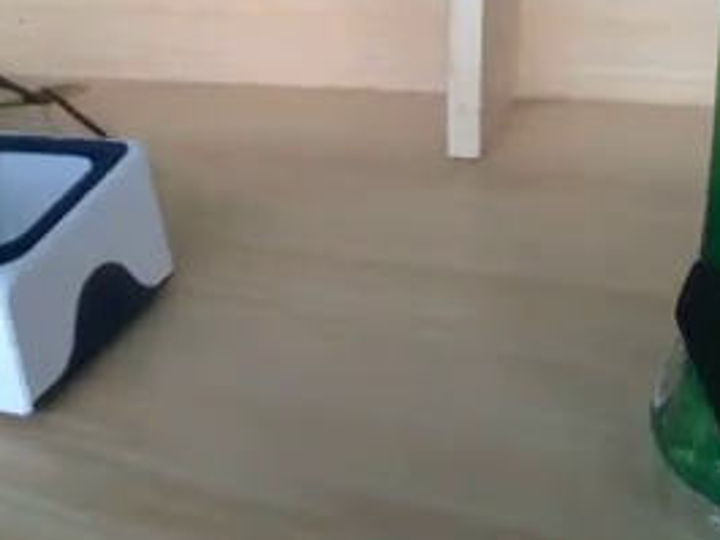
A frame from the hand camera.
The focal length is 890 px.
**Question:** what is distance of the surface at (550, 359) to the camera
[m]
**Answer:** 0.346

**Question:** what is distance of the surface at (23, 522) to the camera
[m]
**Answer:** 0.283

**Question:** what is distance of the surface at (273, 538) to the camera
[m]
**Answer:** 0.274

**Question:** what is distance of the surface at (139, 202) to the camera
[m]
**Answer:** 0.374

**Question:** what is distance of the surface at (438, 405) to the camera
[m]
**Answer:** 0.325

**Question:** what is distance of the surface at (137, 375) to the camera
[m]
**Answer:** 0.350

